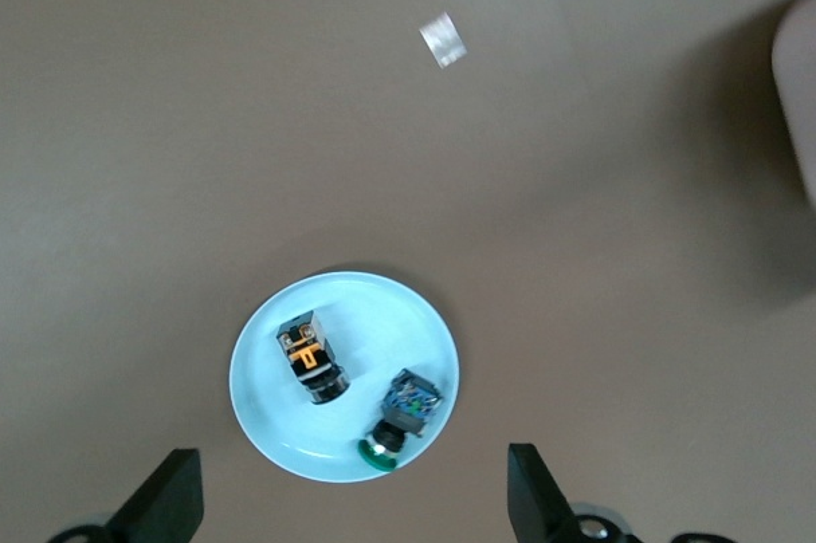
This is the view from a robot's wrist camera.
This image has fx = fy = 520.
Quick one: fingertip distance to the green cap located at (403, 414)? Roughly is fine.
0.26 m away.
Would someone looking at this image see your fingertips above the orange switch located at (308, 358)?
No.
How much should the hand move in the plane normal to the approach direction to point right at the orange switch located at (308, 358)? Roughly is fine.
Move the gripper 0.05 m to the left and 0.03 m down.
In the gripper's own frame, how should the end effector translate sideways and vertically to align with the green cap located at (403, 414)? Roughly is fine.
In gripper coordinates, pointing the fingers straight at the green cap located at (403, 414) calls for a shift of 0.02 m to the right and 0.08 m down.
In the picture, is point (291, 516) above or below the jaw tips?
In the picture, point (291, 516) is below the jaw tips.
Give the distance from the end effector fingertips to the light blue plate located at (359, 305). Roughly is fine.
Something like 0.26 m.
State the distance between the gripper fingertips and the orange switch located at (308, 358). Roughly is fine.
0.23 m in a straight line.
